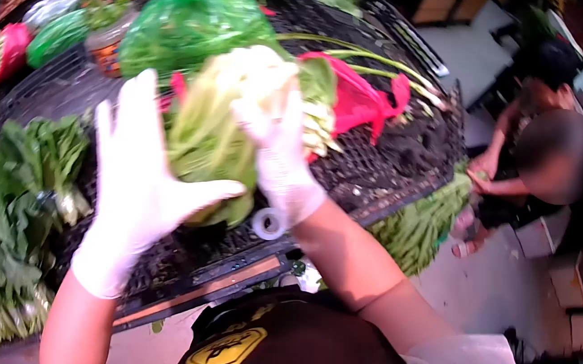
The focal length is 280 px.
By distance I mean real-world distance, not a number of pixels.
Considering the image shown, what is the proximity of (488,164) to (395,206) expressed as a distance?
0.62 meters

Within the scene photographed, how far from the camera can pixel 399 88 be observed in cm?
68.2

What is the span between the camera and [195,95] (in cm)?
20.5

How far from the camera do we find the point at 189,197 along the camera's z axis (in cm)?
21.5

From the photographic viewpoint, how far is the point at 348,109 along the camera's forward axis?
0.65 m

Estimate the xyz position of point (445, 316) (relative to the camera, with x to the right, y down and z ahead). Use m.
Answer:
(0.893, 0.742, 1.267)

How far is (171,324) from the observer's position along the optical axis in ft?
3.66

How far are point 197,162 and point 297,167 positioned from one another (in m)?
0.09

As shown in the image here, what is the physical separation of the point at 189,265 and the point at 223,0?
558 mm

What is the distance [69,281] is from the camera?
176mm

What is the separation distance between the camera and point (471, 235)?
1.50 m

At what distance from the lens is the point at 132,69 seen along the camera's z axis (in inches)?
17.64

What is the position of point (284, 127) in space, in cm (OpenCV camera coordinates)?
(-0.6, -4.8, 24.3)

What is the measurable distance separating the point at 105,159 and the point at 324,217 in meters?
0.22

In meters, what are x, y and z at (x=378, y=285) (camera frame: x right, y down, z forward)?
(0.101, 0.116, 0.290)

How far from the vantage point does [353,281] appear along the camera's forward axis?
0.29 m
